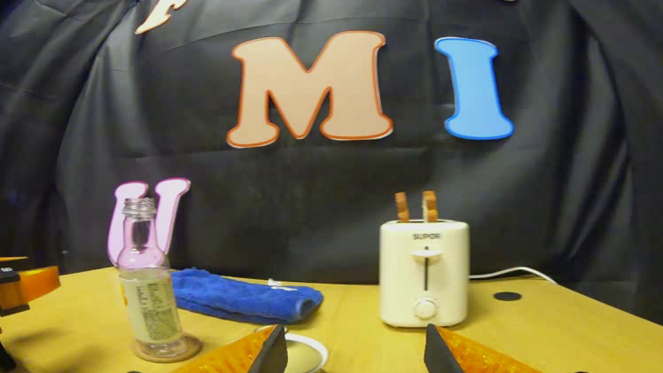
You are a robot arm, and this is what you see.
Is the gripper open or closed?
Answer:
The gripper is open.
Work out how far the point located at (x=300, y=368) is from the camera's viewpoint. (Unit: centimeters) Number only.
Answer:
18
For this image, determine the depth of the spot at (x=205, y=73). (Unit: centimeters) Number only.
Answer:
69
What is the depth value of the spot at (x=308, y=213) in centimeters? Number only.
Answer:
66
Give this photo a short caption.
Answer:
Toaster, towel and bottle on a table
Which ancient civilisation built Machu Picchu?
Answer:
The Inca
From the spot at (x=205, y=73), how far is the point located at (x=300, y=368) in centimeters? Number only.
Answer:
80
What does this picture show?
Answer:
A wooden-coloured table holds a clear bottle, a folded blue towel, a white toaster with bread-coloured slices sticking out and a round white-rimmed item, with large colourful letters on a black cloth behind.
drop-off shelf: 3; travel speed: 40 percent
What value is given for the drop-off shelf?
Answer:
The drop-off shelf is 3.
